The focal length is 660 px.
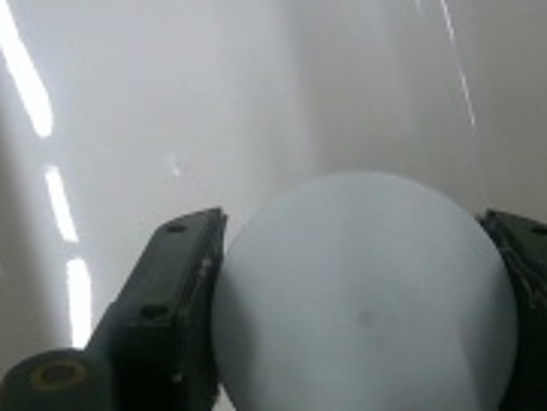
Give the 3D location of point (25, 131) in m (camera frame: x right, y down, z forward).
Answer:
(-0.062, -0.018, 0.167)

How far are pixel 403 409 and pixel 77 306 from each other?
0.358 ft

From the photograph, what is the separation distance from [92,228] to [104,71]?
0.040m

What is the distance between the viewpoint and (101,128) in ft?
0.551

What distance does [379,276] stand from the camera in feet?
0.273

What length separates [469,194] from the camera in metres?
0.171

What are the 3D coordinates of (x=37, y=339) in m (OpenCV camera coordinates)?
(-0.060, 0.035, 0.167)

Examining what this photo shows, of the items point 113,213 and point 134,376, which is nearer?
point 134,376

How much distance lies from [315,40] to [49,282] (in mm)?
92

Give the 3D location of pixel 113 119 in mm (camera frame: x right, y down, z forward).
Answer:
(-40, -22, 168)

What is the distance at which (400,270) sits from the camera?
83mm

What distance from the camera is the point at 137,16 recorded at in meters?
0.168

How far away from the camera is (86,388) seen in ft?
0.217

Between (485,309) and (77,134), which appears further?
(77,134)

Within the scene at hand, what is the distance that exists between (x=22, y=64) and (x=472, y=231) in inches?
5.00

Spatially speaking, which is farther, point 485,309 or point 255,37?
point 255,37

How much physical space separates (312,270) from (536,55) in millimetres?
118

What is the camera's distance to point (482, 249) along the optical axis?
3.35 inches

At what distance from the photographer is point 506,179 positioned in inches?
6.74

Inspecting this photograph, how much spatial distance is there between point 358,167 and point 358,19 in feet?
0.124

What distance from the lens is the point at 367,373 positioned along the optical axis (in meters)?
0.082
